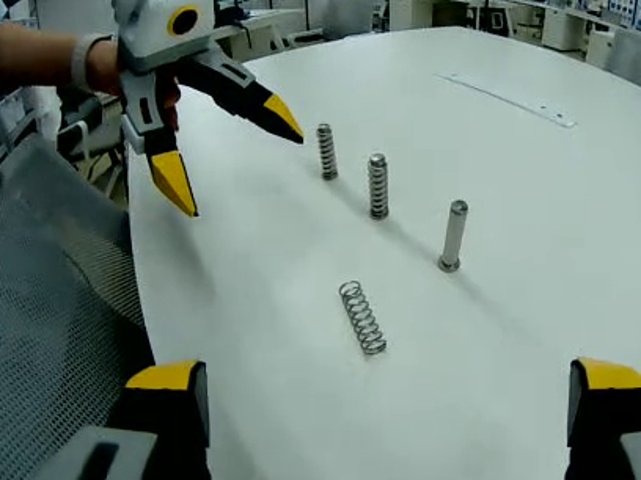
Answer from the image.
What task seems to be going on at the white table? putting springs onto metal pins
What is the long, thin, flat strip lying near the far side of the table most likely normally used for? measuring or drawing straight lines
Where along the depth axis is the bare pin near column 453, row 232, counting from the camera in cm? 21.5 centimetres or so.
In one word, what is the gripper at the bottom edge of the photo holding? nothing
From where the camera stands, is the loose spring near column 362, row 316 or the spot at column 321, row 192 closer? The loose spring near column 362, row 316.
